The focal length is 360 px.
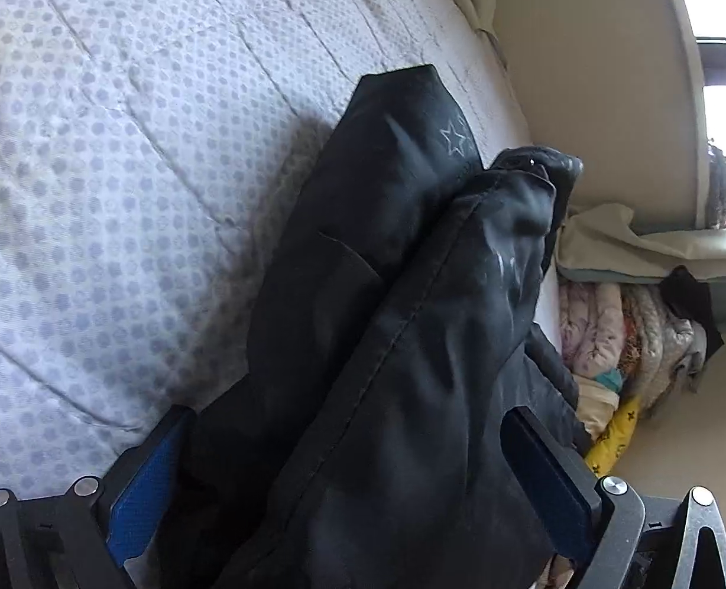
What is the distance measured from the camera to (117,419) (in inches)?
3.00

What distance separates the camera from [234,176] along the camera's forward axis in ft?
0.39

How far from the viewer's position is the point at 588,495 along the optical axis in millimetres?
63

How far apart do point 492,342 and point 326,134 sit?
125 mm

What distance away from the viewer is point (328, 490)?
0.250 ft

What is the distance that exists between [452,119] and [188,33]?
11.1 cm

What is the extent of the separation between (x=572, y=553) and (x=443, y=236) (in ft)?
0.31

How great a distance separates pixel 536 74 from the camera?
68.8cm

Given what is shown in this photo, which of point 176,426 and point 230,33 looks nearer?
point 176,426

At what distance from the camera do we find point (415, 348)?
3.62 inches

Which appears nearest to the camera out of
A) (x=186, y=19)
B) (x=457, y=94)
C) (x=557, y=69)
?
(x=186, y=19)

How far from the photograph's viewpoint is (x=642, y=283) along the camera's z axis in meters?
0.82

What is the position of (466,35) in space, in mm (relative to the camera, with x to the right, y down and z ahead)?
(165, -403, 445)

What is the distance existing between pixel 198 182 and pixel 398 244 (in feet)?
0.22

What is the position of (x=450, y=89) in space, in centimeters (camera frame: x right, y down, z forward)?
(9.4, -21.8, 33.6)

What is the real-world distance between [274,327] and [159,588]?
3.69 inches

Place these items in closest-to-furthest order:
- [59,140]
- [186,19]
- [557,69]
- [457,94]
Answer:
[59,140] < [186,19] < [457,94] < [557,69]

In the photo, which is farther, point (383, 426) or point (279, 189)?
point (279, 189)

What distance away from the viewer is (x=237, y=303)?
11.5 cm

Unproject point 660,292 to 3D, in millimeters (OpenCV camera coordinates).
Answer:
(865, -14, 795)

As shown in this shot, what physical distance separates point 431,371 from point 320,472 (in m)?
0.04

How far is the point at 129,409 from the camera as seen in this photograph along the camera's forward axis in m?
0.08

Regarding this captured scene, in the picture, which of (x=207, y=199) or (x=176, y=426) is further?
(x=207, y=199)
